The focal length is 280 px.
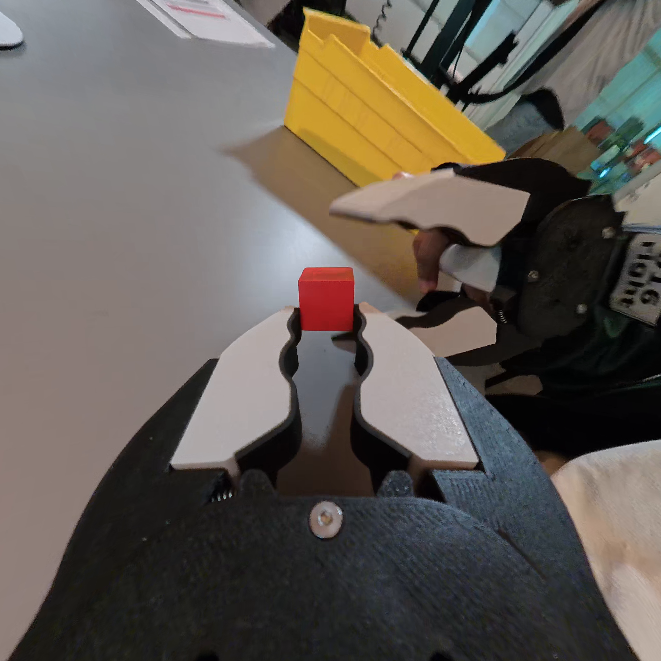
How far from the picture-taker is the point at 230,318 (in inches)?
7.20

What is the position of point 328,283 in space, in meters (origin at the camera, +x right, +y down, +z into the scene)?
(-0.001, -0.021, 0.123)

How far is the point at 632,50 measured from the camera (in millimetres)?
1230

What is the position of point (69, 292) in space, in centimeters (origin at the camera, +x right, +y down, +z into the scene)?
(-13.7, -2.0, 14.6)

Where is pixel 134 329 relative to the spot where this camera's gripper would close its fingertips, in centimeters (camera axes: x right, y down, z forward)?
(-10.6, 0.9, 0.8)

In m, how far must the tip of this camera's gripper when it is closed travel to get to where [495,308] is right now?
0.10

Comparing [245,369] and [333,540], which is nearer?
[333,540]

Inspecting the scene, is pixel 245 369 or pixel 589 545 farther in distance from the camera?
pixel 589 545

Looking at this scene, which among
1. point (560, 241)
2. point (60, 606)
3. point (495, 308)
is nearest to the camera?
point (60, 606)

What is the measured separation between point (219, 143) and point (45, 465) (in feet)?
0.94

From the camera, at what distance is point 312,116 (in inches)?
13.01

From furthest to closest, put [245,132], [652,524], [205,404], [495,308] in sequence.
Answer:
[245,132]
[652,524]
[495,308]
[205,404]

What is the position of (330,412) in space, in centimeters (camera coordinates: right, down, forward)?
(0.0, 5.4, 18.4)

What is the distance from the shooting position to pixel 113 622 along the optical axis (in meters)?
0.04

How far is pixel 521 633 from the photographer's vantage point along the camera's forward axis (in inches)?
1.50

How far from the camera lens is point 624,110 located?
3.78 meters

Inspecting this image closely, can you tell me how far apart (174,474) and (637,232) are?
217 mm

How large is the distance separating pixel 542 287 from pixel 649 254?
0.142ft

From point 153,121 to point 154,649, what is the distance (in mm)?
333

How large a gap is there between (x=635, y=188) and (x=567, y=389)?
389.4 centimetres

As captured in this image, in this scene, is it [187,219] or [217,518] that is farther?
[187,219]

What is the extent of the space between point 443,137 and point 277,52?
1.295 ft

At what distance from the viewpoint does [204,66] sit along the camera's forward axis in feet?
1.09

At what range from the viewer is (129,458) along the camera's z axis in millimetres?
64

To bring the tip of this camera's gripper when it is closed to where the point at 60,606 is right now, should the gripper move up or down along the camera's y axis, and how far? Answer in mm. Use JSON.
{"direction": "down", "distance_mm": 53}

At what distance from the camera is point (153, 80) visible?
10.69 inches

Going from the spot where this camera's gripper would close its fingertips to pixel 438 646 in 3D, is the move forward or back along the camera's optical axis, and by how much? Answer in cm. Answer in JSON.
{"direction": "back", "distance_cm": 10.7}
